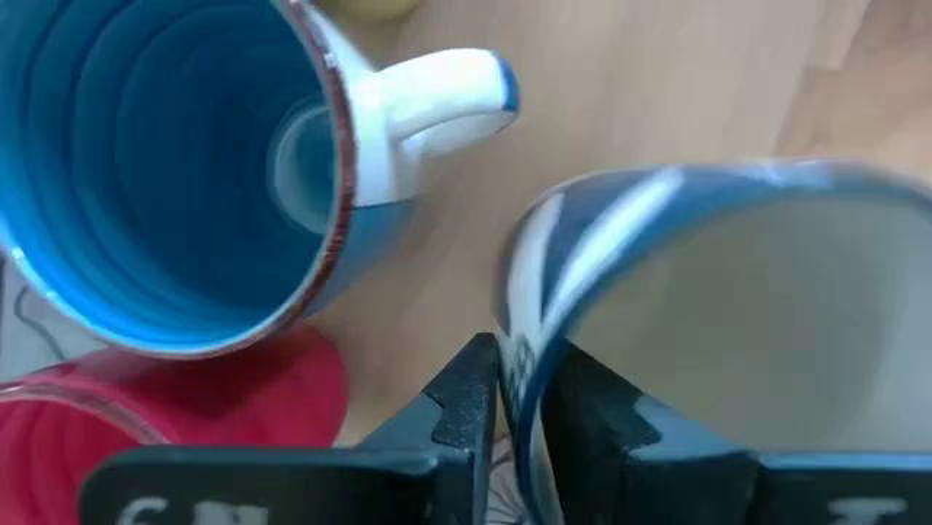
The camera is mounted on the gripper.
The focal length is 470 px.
Query: In gripper-forward terms, how far away is the blue mug at [174, 161] from the tips?
Result: 4.3 cm.
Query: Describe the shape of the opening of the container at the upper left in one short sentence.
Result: The opening is round, appearing as an oval from this angle.
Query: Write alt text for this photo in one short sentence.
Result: A black gripper holds the rim of a blue and white striped vessel near a blue mug and a red cup.
Query: From the wrist camera's point of view, how high or low is the red mug at [174, 423] relative to the gripper's aim?
Result: 1.8 cm down.
Query: Does aligning the hand with the blue mug at [174, 161] involve moving right?
Result: Nope.
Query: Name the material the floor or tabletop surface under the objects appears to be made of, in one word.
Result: Wood
